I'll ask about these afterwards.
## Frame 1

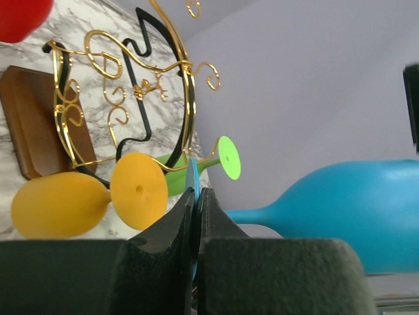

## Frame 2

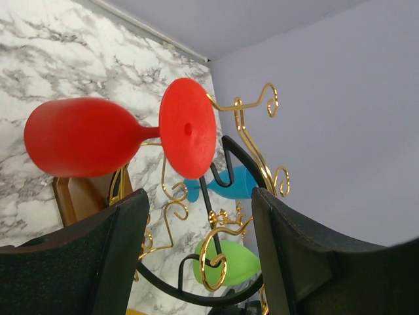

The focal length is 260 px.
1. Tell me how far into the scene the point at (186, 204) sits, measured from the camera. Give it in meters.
0.645 m
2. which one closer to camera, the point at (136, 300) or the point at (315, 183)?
the point at (136, 300)
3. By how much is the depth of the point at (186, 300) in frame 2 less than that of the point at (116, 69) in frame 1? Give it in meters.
0.274 m
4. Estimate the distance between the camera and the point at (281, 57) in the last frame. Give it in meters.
0.847 m
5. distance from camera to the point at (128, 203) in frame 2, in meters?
0.115 m
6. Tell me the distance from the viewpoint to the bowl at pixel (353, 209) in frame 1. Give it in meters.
0.152 m
